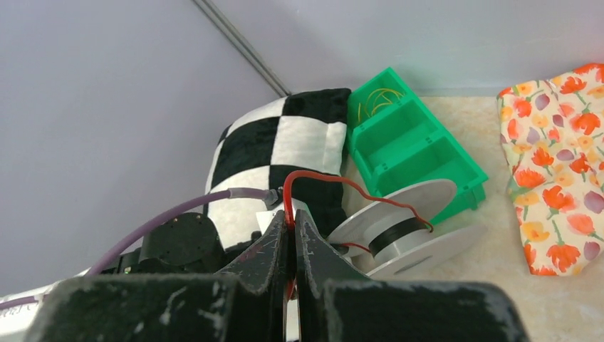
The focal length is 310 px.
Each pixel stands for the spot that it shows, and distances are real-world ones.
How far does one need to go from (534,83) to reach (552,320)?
387mm

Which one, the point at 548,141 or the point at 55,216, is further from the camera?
the point at 55,216

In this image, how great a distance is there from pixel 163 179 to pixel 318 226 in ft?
1.667

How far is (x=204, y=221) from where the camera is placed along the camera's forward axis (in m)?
0.290

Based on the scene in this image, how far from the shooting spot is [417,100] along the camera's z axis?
0.606 meters

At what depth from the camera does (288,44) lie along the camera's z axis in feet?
2.748

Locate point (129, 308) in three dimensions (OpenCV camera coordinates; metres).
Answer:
(-0.018, 0.014, 0.031)

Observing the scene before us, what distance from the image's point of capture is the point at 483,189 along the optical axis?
0.491 m

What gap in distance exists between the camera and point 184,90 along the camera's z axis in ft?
2.722

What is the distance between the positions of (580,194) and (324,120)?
0.455 m

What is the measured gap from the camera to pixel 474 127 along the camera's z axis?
59.6cm

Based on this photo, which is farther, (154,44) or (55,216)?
(154,44)

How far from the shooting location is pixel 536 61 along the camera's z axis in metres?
0.544

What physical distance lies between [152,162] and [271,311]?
85.1 centimetres

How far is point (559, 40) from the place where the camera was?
0.494 metres

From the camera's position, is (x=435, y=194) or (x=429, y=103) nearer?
(x=435, y=194)

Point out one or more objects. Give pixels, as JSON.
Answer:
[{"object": "cable", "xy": [313, 173]}]

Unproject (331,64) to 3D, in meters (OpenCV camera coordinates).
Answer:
(0.079, -0.293, 0.831)
